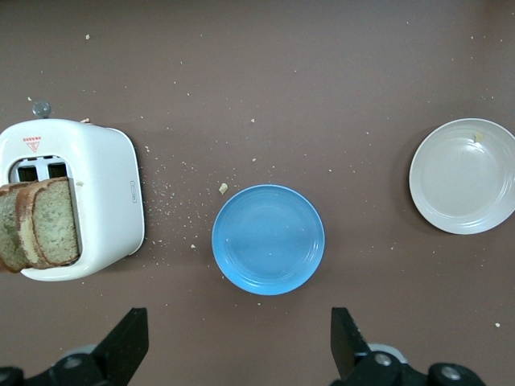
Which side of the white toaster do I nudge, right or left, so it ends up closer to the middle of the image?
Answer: left
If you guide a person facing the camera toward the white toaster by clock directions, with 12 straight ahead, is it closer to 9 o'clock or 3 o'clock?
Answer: 3 o'clock
